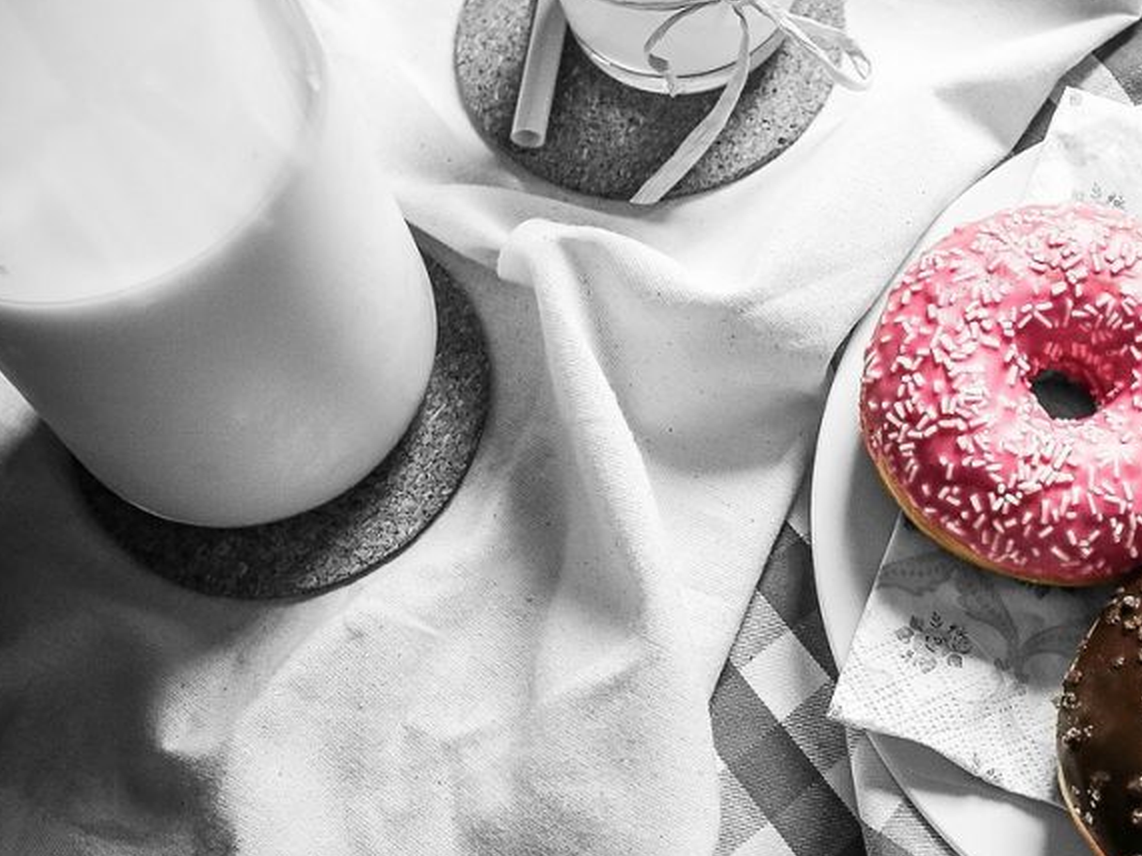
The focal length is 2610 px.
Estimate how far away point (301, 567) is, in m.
0.578
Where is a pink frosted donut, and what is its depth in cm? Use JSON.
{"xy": [1089, 341], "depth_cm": 58.4}
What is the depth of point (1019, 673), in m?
0.571
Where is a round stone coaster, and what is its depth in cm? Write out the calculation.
Location: (349, 515)
Edges: (175, 583), (485, 399)
Size in the image = sqrt((485 - 175)^2 + (583 - 399)^2) = 360 px
Physical size ≈ 8.1 cm
Depth = focal length * physical size / size in the image = 2610 * 8.1 / 360 = 58.7 cm
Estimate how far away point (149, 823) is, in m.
0.570
